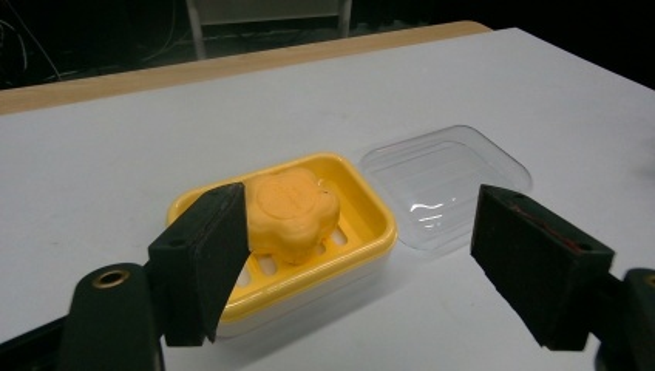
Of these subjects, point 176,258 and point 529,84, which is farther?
point 529,84

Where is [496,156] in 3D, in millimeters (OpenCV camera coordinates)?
(163, -28, 322)

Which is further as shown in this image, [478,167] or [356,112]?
[356,112]

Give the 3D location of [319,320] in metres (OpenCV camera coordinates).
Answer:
(-0.005, 0.081, 0.201)

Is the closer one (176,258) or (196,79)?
(176,258)

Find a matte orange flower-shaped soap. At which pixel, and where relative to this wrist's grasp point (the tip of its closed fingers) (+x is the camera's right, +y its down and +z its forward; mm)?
(291, 212), offset (-31, 8, 85)

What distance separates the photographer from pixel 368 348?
0.192 meters

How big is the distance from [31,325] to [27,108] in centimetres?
26.9

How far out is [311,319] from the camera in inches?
7.91

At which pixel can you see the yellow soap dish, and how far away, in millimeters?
(371, 212), 225 millimeters

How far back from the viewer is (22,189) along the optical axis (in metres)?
0.253

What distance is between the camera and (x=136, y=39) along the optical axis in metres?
1.496

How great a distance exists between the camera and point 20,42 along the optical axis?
1459 millimetres

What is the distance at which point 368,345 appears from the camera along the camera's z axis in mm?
193

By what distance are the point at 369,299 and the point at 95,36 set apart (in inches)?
69.77

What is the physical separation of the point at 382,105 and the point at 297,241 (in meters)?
0.230

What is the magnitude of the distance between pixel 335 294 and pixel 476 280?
97 millimetres

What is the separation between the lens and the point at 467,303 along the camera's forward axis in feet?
0.706

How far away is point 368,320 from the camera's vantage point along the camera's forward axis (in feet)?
0.666
